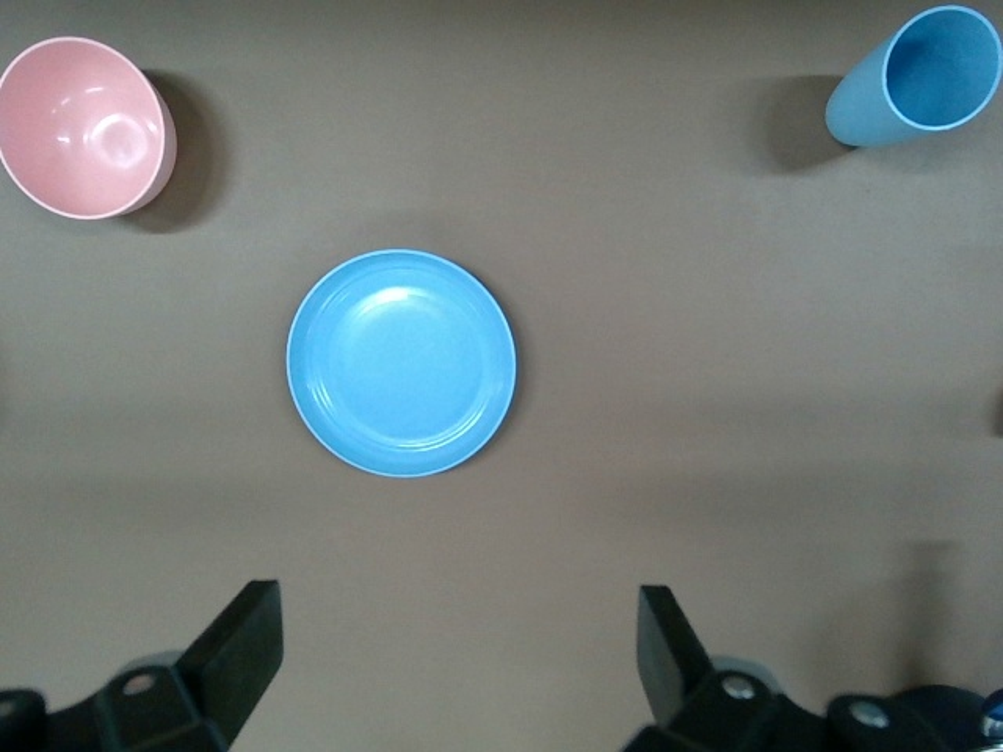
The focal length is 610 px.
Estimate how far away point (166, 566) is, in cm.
57.8
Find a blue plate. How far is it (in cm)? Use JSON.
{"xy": [403, 361], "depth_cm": 53.7}
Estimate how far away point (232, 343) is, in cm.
54.4
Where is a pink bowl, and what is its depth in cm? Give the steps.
Pixel: (83, 127)
Edges: (88, 39), (88, 218)
Apparent span = 218 - 39 = 179 px
True span ≈ 13.5 cm
Depth = focal length × true span / apparent span = 610 × 13.5 / 179 = 46.0 cm
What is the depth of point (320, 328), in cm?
52.7
